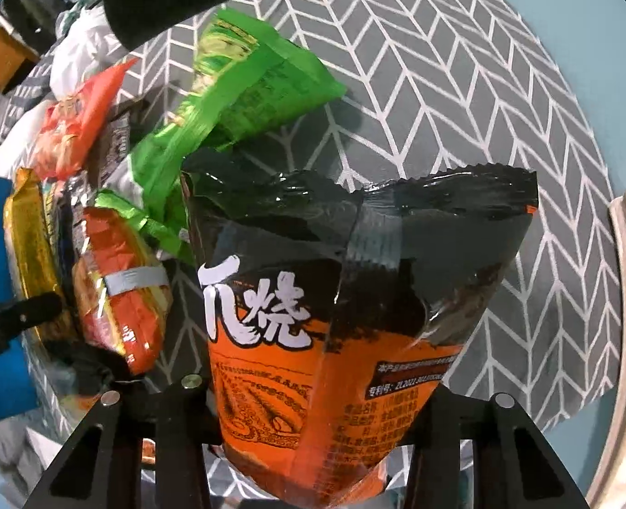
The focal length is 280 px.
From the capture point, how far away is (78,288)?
101 millimetres

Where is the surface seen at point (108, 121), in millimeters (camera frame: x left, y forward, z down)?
(140, 140, -92)

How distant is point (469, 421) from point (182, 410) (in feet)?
0.267

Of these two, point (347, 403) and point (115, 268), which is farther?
point (115, 268)

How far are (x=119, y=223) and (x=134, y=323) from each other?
0.153 feet

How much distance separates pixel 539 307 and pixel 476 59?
162mm

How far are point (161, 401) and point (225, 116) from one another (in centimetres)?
10.7

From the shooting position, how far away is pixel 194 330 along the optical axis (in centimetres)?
14.8

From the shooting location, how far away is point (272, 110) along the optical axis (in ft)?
0.371

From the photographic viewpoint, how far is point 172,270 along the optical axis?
151 millimetres

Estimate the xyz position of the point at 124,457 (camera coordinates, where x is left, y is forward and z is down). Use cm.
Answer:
(4.9, 4.7, 5.3)

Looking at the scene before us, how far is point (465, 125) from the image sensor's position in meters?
0.133

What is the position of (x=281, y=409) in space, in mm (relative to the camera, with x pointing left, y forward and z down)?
(7, 54, 34)

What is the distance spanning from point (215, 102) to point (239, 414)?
0.346ft

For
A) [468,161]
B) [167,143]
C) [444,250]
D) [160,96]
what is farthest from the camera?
[160,96]

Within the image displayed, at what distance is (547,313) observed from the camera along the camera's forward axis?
0.392 ft

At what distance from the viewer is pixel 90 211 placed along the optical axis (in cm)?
10.0

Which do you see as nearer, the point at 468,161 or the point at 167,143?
the point at 167,143

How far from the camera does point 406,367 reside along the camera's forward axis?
0.053 meters

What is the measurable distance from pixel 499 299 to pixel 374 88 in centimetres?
13.7

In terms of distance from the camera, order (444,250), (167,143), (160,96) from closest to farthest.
(444,250) → (167,143) → (160,96)

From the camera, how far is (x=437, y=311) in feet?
0.167
